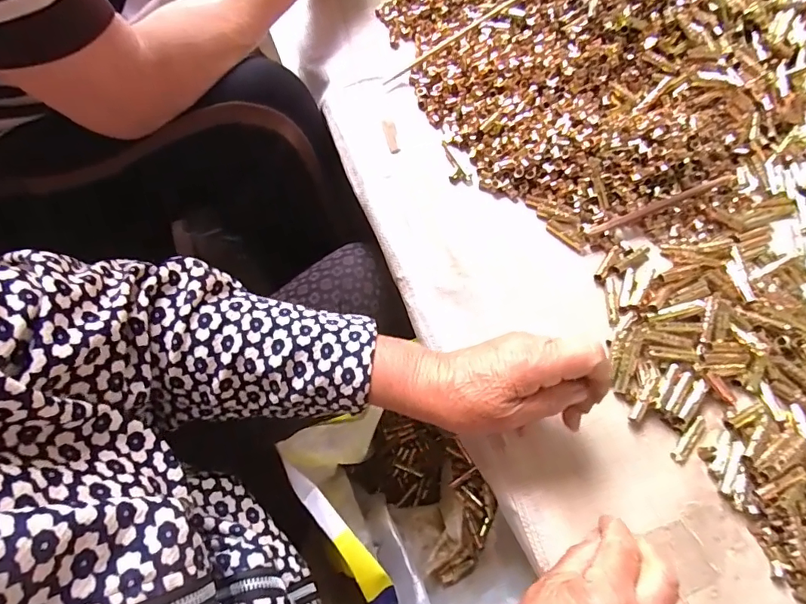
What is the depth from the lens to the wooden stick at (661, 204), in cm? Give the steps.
Opposite edges: (586, 234), (734, 175)
Physical size across the line of sight: about 14.8 cm
Size in pixels = sqrt((734 - 586)^2 + (234 - 175)^2) = 159 px
Focal length: about 480 px
Depth = focal length * physical size / size in pixels = 480 * 14.8 / 159 = 44.7 cm
